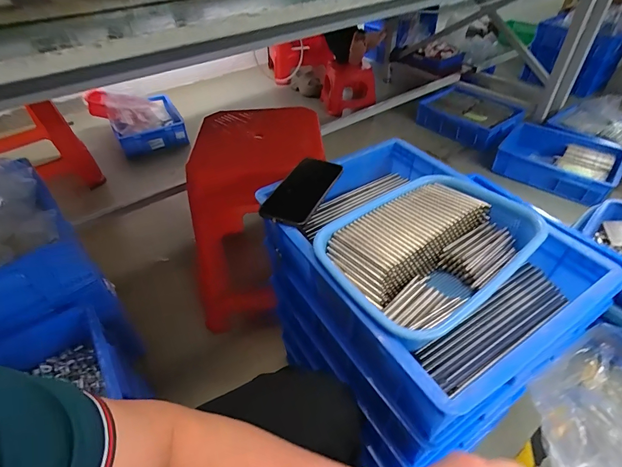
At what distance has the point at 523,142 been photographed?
4.903 feet

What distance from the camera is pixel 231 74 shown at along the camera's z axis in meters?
2.187

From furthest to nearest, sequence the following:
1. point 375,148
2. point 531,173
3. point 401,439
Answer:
point 531,173 > point 375,148 > point 401,439

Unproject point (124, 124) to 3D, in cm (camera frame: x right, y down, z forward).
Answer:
(-77.9, -45.4, 148.1)

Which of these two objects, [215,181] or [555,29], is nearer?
[215,181]

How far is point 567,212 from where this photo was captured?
1299 mm

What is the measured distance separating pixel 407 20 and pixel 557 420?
6.898ft

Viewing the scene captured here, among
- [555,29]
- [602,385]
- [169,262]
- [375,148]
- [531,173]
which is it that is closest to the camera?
[375,148]

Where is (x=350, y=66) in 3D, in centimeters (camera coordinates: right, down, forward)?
(21.2, -89.0, 189.2)

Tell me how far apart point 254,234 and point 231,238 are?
0.245 ft

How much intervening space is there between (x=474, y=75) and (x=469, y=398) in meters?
2.012

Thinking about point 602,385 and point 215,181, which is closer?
point 215,181

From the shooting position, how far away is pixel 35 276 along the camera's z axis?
2.012ft

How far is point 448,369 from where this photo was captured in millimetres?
411

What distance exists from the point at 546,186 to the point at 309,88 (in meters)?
1.311

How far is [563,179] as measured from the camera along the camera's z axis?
128.1 centimetres

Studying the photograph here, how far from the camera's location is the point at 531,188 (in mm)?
1375

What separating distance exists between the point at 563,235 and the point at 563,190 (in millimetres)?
1046

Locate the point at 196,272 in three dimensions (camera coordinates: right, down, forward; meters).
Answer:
(-0.366, 0.123, 1.134)

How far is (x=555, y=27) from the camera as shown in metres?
1.879

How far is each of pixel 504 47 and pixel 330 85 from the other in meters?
1.076

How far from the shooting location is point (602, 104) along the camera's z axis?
4.991ft
